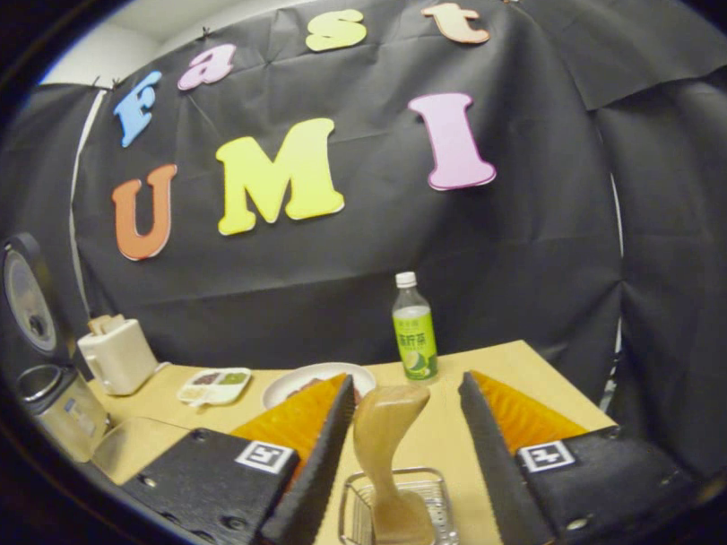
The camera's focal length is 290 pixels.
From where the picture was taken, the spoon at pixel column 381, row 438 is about 4.7in away.
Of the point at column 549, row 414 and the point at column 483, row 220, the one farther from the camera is the point at column 483, row 220.
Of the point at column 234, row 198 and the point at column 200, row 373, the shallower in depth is the point at column 200, row 373.
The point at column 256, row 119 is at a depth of 27.3in.
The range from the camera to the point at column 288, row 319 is 28.2in.
